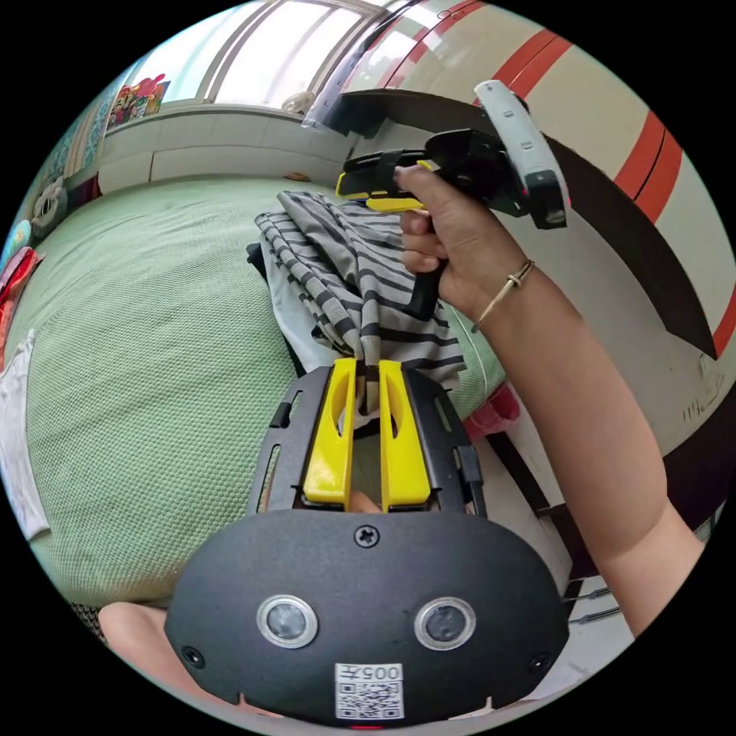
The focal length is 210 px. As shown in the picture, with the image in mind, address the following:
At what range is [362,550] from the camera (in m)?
0.045
